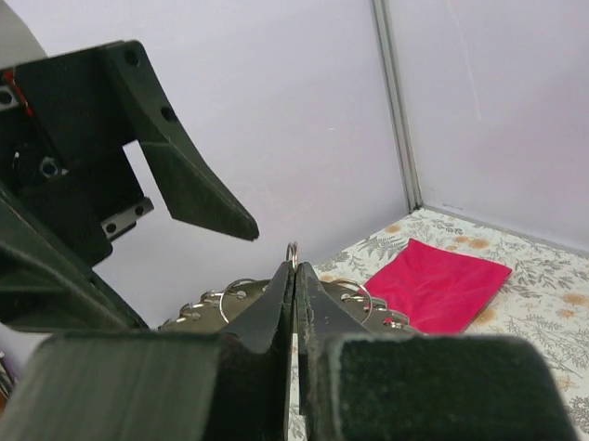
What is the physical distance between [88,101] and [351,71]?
2.545ft

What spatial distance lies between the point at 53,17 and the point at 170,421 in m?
0.792

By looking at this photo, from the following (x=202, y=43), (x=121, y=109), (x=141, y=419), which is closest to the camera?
(x=141, y=419)

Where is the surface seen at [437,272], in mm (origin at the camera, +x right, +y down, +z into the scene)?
(271, 99, 684)

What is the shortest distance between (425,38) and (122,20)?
0.603 metres

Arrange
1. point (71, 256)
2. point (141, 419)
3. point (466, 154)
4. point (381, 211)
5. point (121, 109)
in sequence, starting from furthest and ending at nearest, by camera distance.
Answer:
point (381, 211) > point (466, 154) > point (121, 109) > point (71, 256) > point (141, 419)

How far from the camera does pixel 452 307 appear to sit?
1.903 feet

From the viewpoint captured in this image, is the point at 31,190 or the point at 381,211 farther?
the point at 381,211

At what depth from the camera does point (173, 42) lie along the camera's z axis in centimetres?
69.6

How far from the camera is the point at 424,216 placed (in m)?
0.928

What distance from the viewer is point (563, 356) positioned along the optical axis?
0.470 metres

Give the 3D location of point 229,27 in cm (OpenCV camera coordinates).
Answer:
(-13.1, -38.8, 73.0)

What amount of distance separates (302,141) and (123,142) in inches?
26.68

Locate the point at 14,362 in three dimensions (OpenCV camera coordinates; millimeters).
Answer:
(-549, 279, 708)

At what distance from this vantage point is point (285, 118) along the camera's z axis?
82.5cm

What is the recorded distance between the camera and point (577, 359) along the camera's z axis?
18.19 inches

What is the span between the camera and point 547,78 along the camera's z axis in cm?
59.4

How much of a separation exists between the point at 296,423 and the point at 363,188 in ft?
2.933

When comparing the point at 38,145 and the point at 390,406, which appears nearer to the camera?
the point at 390,406

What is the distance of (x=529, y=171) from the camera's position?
0.691m

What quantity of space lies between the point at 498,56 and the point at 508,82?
0.165 feet

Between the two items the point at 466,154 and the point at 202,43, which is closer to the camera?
the point at 202,43

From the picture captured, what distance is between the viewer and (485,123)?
732 millimetres
